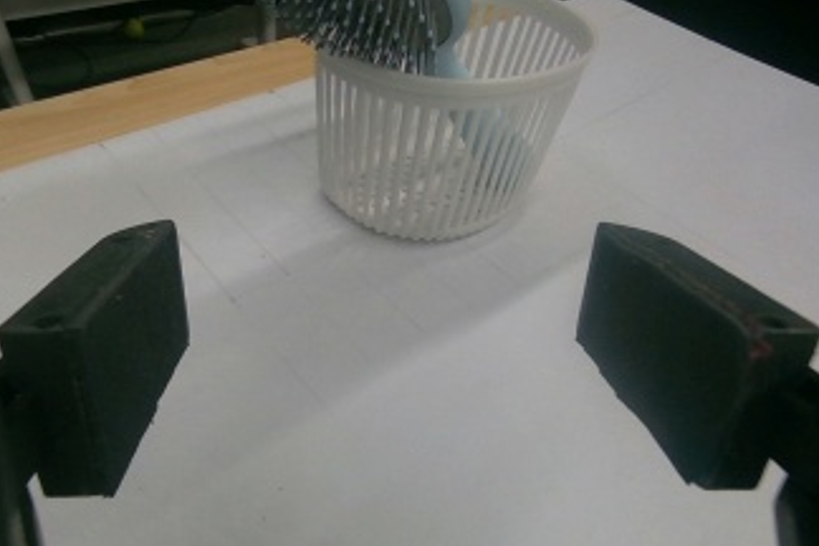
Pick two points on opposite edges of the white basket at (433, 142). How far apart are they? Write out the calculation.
Physical size ≈ 13.3 cm
Edge pixels: (322, 174), (585, 64)
Size in the image = √((585 − 322)² + (174 − 64)²) = 285 px
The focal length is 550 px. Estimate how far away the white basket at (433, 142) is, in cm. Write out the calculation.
Depth = focal length × physical size ÷ size in the image = 550 × 13.3 ÷ 285 = 25.7 cm
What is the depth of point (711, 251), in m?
0.306
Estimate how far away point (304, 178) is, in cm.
31.9
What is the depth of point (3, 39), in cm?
135.1
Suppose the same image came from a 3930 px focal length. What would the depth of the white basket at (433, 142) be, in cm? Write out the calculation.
Depth = focal length × physical size ÷ size in the image = 3930 × 13.3 ÷ 285 = 183.4 cm
